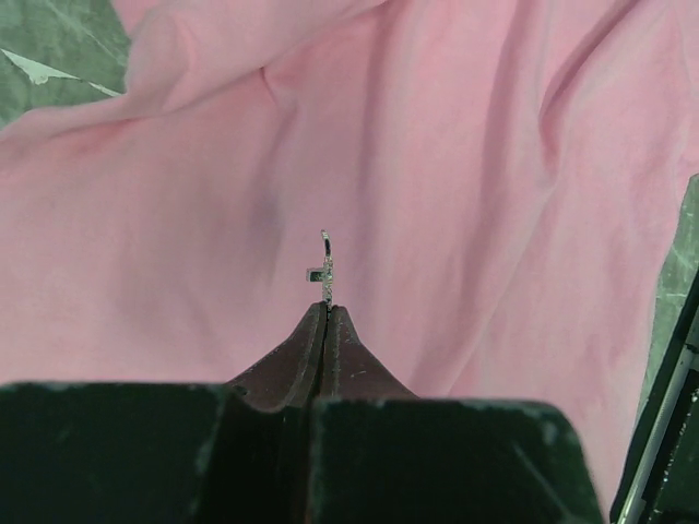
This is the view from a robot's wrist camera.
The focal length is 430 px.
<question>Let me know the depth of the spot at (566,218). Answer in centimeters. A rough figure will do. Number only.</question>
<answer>27</answer>
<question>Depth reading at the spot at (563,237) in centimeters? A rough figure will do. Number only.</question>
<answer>27</answer>
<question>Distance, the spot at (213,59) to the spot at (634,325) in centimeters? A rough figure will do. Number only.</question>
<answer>30</answer>
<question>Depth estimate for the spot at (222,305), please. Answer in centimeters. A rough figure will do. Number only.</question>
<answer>23</answer>
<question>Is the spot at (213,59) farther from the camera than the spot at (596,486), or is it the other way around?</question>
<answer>spot at (596,486)</answer>
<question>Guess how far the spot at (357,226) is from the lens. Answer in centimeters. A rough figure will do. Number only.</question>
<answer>24</answer>
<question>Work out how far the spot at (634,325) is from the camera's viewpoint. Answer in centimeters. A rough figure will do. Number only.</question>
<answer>28</answer>
